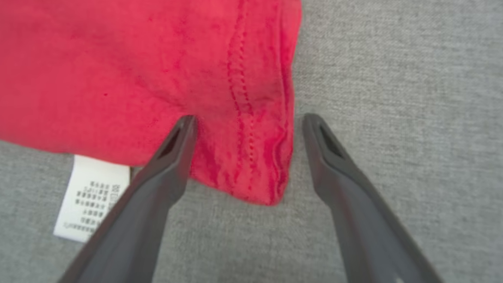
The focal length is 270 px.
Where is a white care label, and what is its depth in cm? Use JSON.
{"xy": [100, 179], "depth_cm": 10.7}
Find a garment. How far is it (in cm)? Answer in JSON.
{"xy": [95, 22], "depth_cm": 11.6}
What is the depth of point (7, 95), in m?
0.120
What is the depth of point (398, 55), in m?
0.101
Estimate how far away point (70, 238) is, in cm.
10.4
